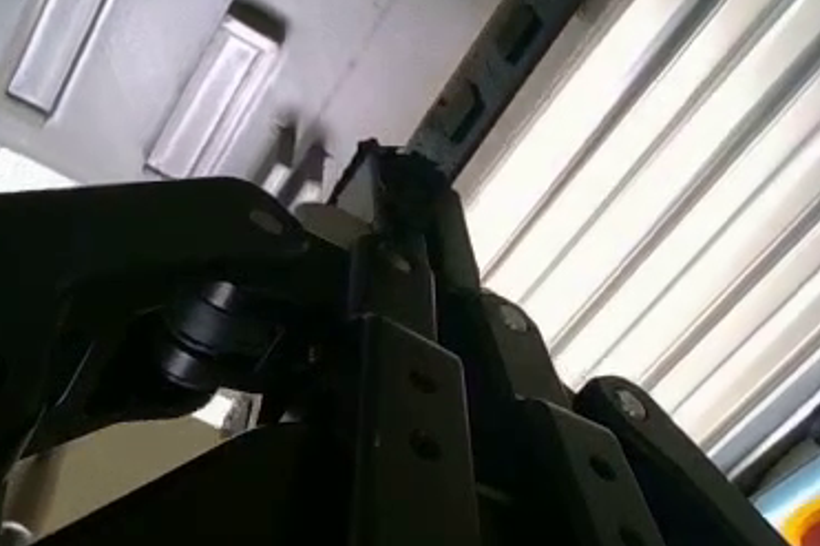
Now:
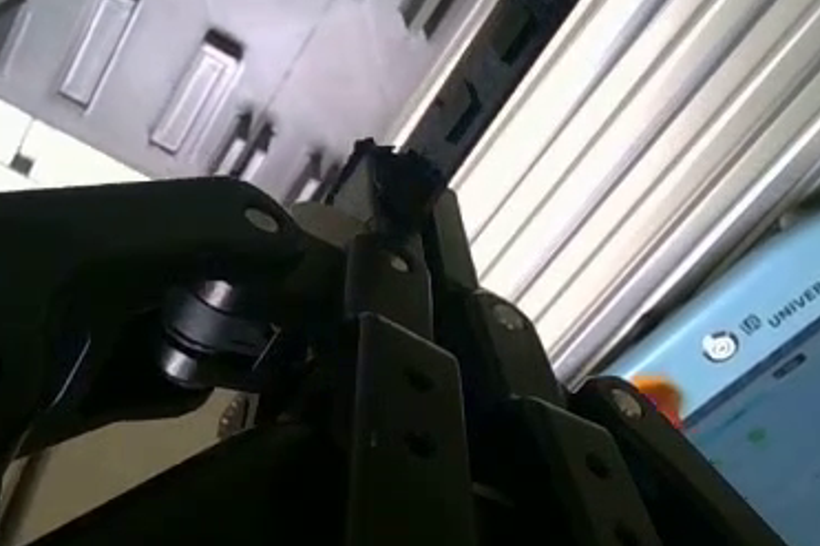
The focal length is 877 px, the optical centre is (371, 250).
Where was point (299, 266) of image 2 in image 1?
on the gripper
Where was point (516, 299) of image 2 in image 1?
[654, 380]
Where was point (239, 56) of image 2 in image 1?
[281, 37]
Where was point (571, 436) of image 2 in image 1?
on the gripper
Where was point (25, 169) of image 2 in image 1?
out of view
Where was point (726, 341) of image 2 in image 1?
out of view
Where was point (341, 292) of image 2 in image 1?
on the gripper
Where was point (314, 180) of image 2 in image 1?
hidden
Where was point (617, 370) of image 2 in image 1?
[801, 481]
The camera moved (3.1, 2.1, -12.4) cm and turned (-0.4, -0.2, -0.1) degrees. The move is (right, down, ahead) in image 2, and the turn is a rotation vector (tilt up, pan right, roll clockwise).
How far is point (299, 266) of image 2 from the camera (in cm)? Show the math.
Match in image 1: it moves with the camera, so can't triangulate
Depth ≈ 11.2 cm
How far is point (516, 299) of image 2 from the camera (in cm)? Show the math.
Match in image 1: (654, 380)
Lens distortion: small
Corrected for the turn = (654, 380) rotated by (0.4, 0.2, 0.1) degrees = (657, 374)
Disparity in x = 657 - 516 = 141 px
Pixels from centre = 657 - 371 = 286 px
Depth = (focal length · move right - pixels from centre · move ahead) / disparity = (877 · 3.1 - 286 · (-12.4)) / 141 = (2718.7 - (-3546.4)) / 141 = 6265.1 / 141 = 44.4 cm
